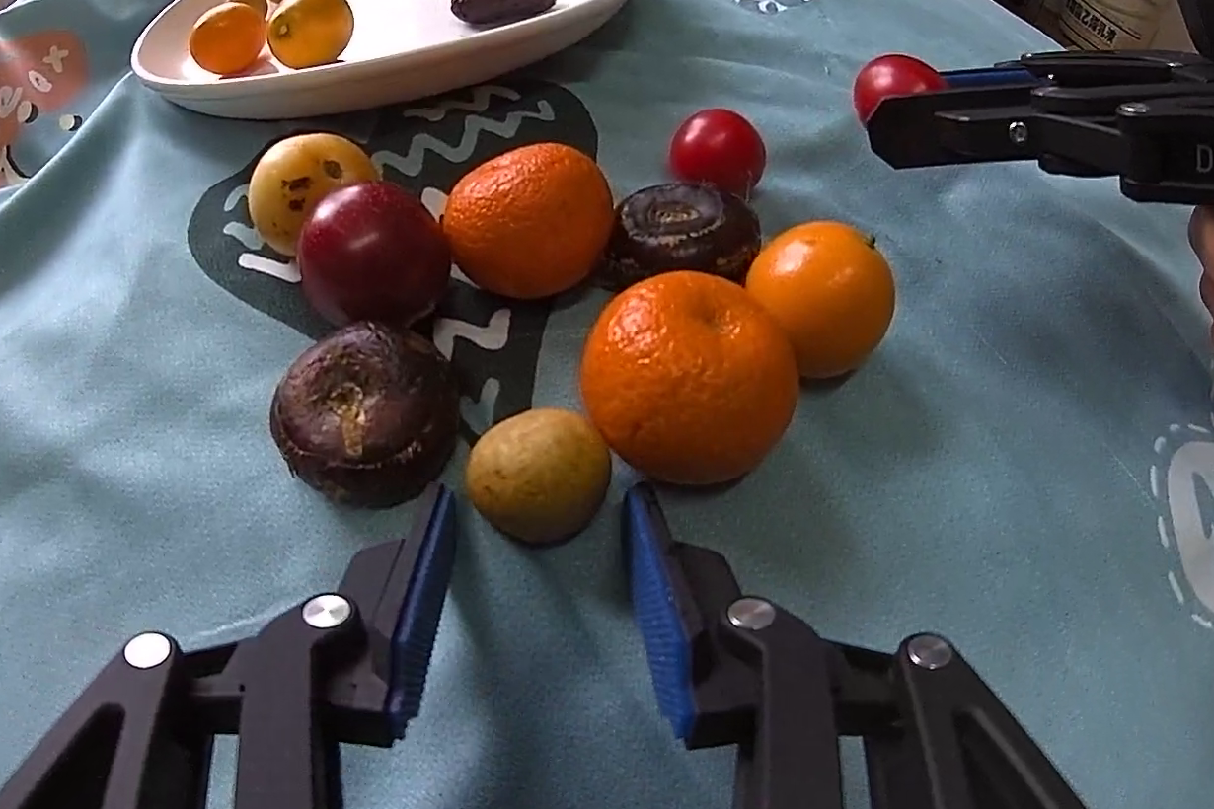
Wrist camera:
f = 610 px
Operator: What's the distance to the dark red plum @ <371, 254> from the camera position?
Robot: 138 mm
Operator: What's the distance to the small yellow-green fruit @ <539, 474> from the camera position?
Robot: 112 mm
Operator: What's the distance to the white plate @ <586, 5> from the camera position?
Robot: 196 mm
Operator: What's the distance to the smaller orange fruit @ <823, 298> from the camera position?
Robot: 126 mm
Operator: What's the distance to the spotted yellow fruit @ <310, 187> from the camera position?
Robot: 153 mm
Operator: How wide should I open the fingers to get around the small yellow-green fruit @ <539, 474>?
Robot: 28 mm
